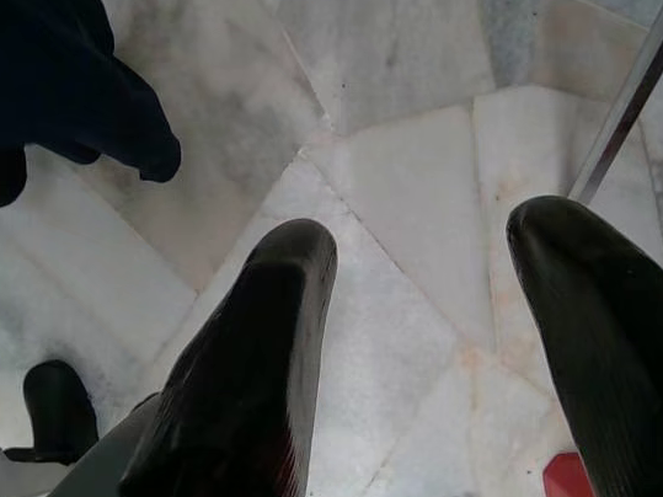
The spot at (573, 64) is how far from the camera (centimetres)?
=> 64.7 cm
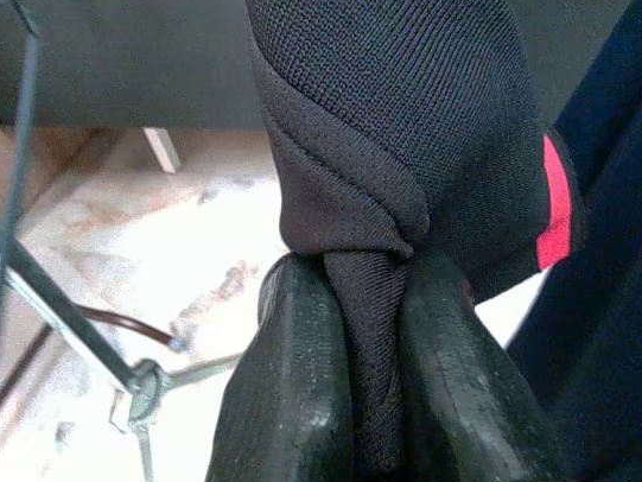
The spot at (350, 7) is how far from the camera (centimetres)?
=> 7.4 cm
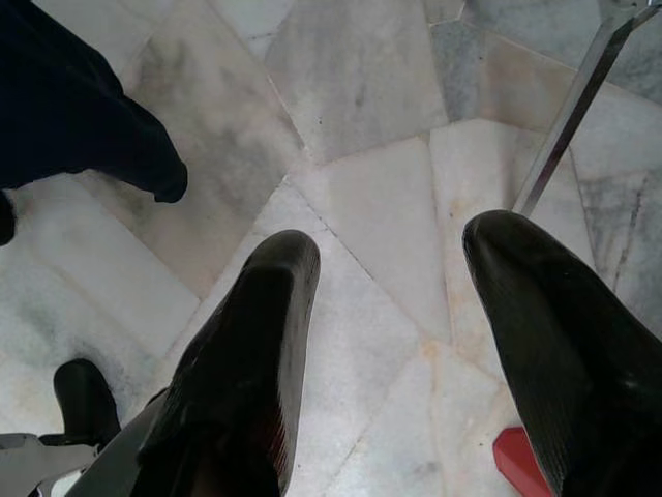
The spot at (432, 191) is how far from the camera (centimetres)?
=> 65.7 cm
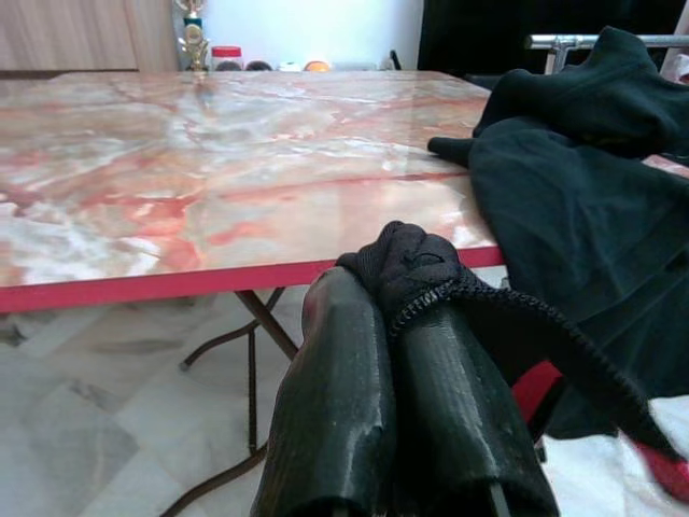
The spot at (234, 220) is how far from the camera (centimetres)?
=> 32.2 cm
